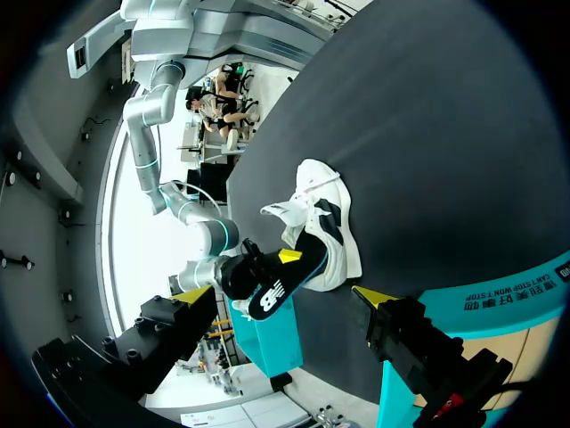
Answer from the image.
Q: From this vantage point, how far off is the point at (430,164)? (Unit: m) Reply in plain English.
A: The distance between the lens and the point at (430,164) is 0.217m.
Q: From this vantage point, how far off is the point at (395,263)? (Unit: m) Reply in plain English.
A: The distance between the lens and the point at (395,263) is 0.279m.
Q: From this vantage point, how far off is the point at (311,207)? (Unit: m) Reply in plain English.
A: The distance between the lens and the point at (311,207) is 0.359m.
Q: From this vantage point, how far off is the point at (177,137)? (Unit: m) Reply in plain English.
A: The distance between the lens and the point at (177,137) is 3.247m.
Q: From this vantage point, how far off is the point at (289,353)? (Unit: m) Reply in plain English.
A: The distance between the lens and the point at (289,353) is 0.503m.
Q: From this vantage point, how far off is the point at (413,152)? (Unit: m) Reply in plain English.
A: The distance between the lens and the point at (413,152) is 0.240m.
